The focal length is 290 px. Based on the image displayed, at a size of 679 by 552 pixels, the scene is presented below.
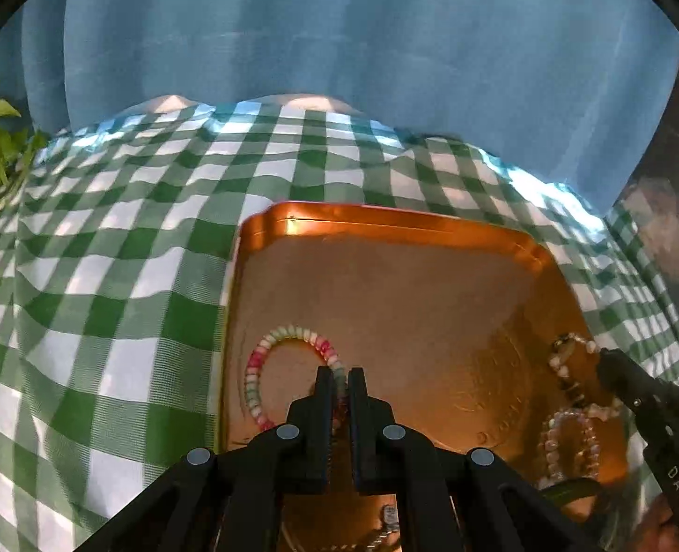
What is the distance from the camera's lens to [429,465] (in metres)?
0.058

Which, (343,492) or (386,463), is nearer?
(386,463)

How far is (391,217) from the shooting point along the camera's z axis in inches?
7.73

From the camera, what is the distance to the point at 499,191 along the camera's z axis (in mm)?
283

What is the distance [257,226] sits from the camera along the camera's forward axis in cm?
17.0

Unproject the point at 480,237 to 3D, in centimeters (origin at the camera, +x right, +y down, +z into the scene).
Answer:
(11.3, -3.3, 21.1)

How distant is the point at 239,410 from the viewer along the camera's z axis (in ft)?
0.353

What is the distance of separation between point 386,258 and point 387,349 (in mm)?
65

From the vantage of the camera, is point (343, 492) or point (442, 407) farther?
point (442, 407)

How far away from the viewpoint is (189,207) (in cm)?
17.8

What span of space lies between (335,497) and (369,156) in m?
0.278

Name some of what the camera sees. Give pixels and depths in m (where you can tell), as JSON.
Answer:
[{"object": "copper tray", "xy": [384, 226], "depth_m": 0.198}, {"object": "clear pink bead bracelet", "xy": [571, 443]}]

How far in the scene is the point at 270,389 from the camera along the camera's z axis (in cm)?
11.8

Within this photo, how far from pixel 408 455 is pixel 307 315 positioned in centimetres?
9.6

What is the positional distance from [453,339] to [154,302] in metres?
0.165

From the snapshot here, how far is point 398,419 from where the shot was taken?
0.391ft

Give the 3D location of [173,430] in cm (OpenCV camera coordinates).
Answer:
(-6.8, 6.1, 9.1)

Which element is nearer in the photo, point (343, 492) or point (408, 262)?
point (343, 492)
